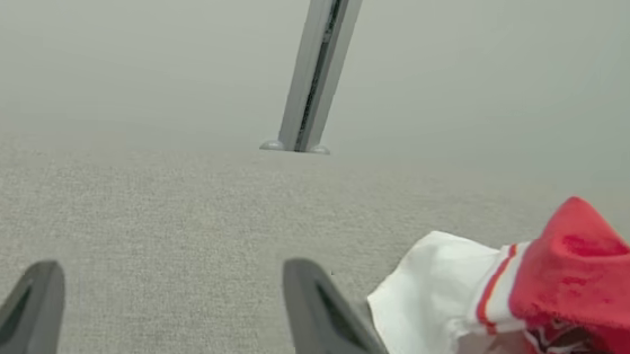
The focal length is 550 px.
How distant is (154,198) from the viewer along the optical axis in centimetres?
35.8

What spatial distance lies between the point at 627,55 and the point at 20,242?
943mm

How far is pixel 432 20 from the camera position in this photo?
0.85m

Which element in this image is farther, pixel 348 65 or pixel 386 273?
pixel 348 65

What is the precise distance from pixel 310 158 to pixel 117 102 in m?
0.41

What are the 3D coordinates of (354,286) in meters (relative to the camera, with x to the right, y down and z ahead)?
(0.021, 0.061, 0.313)

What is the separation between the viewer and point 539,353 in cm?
22.6

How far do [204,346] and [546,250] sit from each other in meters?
0.14

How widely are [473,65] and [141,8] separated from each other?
49.1 cm

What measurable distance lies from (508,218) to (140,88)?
53.4 cm

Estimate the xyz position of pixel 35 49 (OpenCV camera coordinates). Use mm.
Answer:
(-380, -180, 716)

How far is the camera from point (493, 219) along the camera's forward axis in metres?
0.44

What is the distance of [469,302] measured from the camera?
239 millimetres

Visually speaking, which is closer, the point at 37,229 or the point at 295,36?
the point at 37,229

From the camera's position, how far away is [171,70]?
0.78 metres

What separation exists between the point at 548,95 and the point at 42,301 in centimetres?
96.9

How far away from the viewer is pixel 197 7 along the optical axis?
0.75 m

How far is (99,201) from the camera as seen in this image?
0.34 m

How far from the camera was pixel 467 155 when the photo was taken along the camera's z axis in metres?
0.97

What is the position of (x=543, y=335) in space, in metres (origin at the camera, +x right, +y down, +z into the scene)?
(0.084, 0.060, 0.222)
